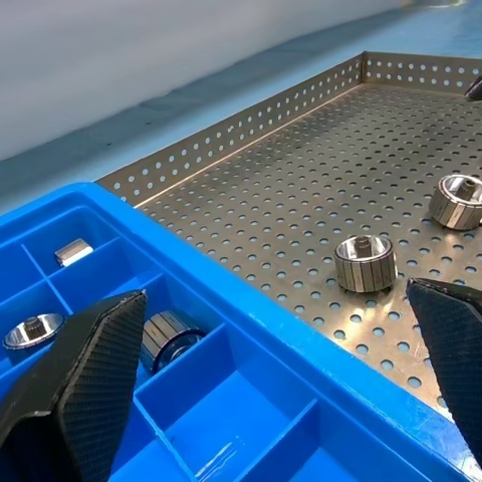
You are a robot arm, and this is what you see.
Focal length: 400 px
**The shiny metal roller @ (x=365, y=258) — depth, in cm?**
About 23.0 centimeters.

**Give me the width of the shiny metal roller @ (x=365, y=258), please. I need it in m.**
About 0.035 meters.

